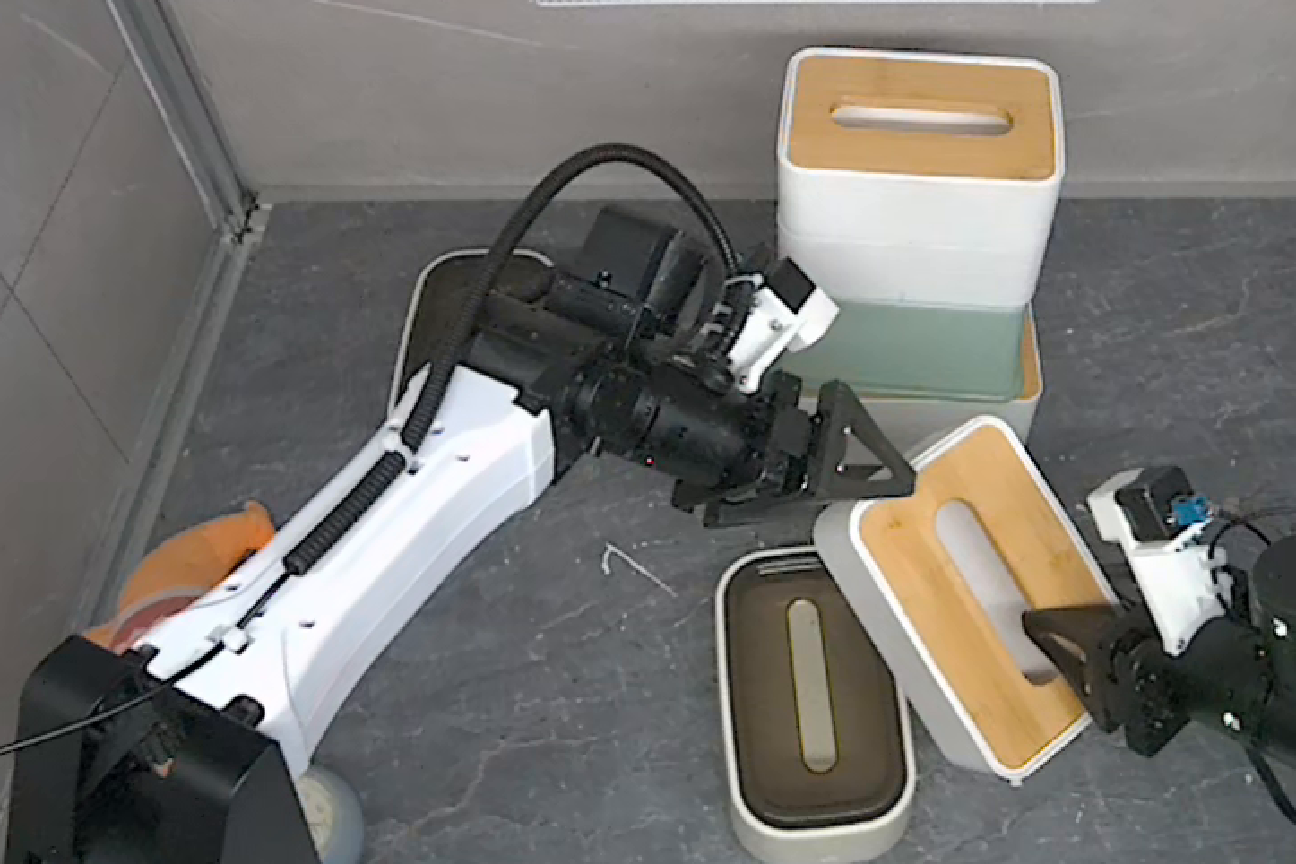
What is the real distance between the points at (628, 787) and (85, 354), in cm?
52.8
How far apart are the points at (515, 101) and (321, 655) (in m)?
0.725
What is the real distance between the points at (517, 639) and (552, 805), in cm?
12.6
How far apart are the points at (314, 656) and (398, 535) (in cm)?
5.7
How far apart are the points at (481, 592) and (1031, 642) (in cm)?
42.8
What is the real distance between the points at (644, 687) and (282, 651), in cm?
49.9
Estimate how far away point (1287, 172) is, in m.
1.270
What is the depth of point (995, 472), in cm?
76.8
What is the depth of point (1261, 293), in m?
1.162
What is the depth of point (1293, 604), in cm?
59.1
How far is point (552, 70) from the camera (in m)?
1.142
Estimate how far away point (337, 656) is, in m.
0.473
